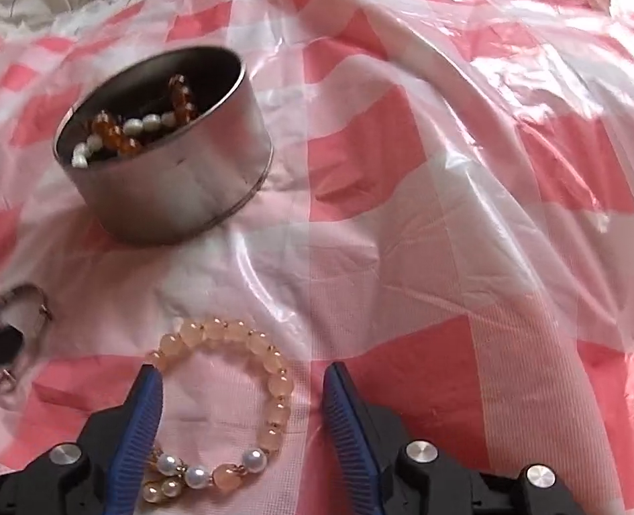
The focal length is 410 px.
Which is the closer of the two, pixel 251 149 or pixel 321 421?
pixel 321 421

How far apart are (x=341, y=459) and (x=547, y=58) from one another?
9.14 inches

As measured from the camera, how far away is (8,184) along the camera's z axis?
0.23m

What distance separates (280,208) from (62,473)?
0.13 metres

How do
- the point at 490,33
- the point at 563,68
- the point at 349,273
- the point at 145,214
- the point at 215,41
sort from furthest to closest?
the point at 215,41
the point at 490,33
the point at 563,68
the point at 145,214
the point at 349,273

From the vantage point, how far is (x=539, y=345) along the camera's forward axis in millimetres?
85

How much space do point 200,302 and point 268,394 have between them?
0.04m

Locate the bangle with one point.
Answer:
[37,295]

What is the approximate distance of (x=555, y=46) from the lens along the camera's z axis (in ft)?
0.66

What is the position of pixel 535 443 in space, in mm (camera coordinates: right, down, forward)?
(49, 39, 74)

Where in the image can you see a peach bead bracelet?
(222, 328)

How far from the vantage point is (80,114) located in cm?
18.1

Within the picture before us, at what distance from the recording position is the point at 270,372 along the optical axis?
0.416 feet

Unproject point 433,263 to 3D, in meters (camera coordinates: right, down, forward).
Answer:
(0.033, 0.001, 0.114)

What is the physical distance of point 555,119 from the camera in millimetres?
164

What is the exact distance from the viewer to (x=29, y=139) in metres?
0.24

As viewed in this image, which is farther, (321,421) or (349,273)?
(349,273)

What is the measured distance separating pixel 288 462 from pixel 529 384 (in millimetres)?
68

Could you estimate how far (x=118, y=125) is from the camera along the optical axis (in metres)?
0.17
